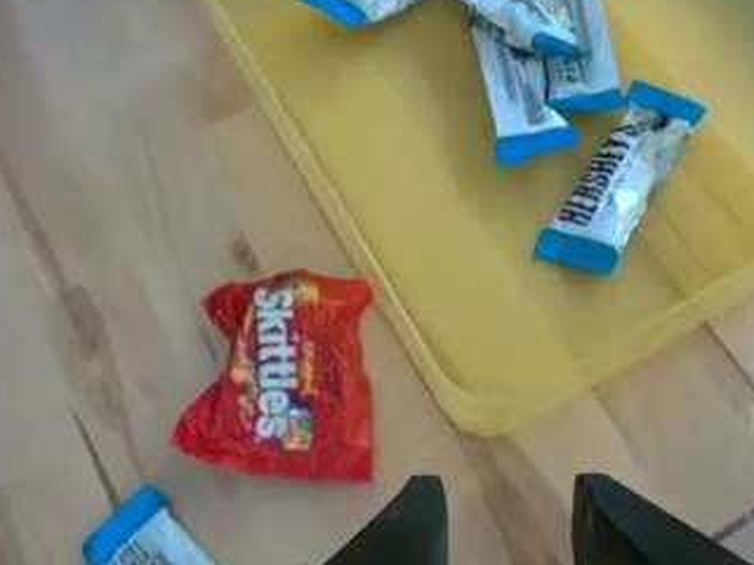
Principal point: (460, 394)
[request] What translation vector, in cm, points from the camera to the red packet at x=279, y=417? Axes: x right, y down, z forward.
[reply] (-6.2, 1.1, 27.2)
